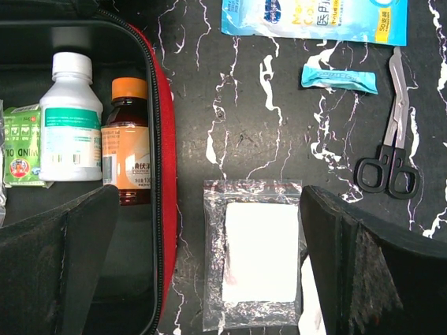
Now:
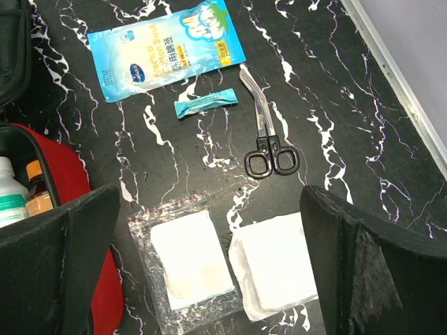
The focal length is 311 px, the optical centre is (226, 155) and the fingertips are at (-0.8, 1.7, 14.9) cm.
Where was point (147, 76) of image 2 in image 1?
[283, 19]
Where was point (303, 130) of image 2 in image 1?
[434, 155]
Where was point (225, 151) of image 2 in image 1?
[338, 145]
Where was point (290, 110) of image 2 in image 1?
[429, 126]
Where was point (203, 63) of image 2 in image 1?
[355, 29]
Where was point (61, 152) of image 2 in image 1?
[160, 77]
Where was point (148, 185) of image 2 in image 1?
[239, 152]
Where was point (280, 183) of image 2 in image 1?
[386, 205]
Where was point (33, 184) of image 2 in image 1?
[116, 105]
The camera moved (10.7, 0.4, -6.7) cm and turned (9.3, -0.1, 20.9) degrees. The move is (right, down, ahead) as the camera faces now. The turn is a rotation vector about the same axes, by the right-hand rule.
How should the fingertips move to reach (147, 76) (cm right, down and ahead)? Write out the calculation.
Same point in image 1: (283, 19)
Lens distortion: small
Without the rotation = (283, 19) rotated by (-9.3, 0.1, -20.9) degrees = (240, 64)
Parallax in x = 240 − 147 = 93 px
Pixels from centre = 240 − 226 = 14 px
Depth = (focal length × move right − pixels from centre × move ahead) / parallax = (311 × 10.7 − 14 × (-6.7)) / 93 = (3327.7 − (-93.8)) / 93 = 3421.5 / 93 = 36.8 cm
Right of the camera = (x − centre x) × depth / focal length = (147 − 226) × 36.8 / 311 = -9.3 cm
Down from the camera = (y − centre y) × depth / focal length = (76 − 155) × 36.8 / 311 = -9.3 cm
Offset = (right, down, depth) − fingertips = (-9.3, -9.3, 36.8) − (-0.8, 1.7, 14.9) = (-8.5, -11.0, 21.9) cm
Would closing now pinch that exact spot? no
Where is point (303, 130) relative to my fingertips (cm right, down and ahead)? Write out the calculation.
Same point in image 1: (434, 155)
Lens distortion: small
Without the rotation = (434, 155) rotated by (-9.3, 0.1, -20.9) degrees = (429, 130)
Parallax in x = 429 − 303 = 126 px
Pixels from centre = 429 − 226 = 203 px
Depth = (focal length × move right − pixels from centre × move ahead) / parallax = (311 × 10.7 − 203 × (-6.7)) / 126 = (3327.7 − (-1360.1)) / 126 = 4687.8 / 126 = 37.2 cm
Right of the camera = (x − centre x) × depth / focal length = (303 − 226) × 37.2 / 311 = 9.2 cm
Down from the camera = (y − centre y) × depth / focal length = (130 − 155) × 37.2 / 311 = -3.0 cm
Offset = (right, down, depth) − fingertips = (9.2, -3.0, 37.2) − (-0.8, 1.7, 14.9) = (10.0, -4.7, 22.3) cm
Would closing now pinch that exact spot? no
